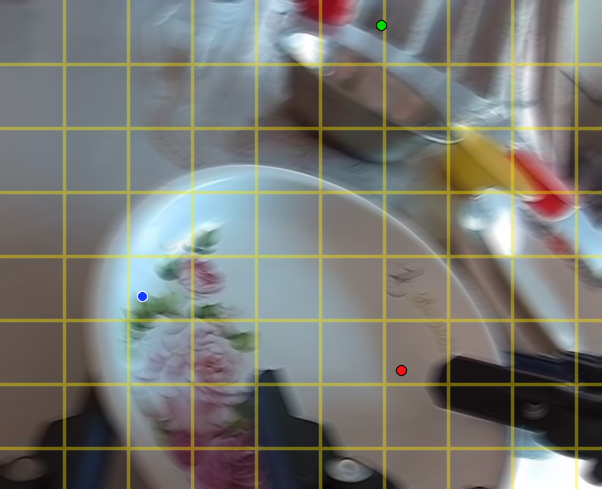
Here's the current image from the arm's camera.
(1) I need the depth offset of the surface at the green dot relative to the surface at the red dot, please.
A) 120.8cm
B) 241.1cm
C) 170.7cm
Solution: C)
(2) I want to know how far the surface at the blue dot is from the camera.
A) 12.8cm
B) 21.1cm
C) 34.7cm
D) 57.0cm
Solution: A)
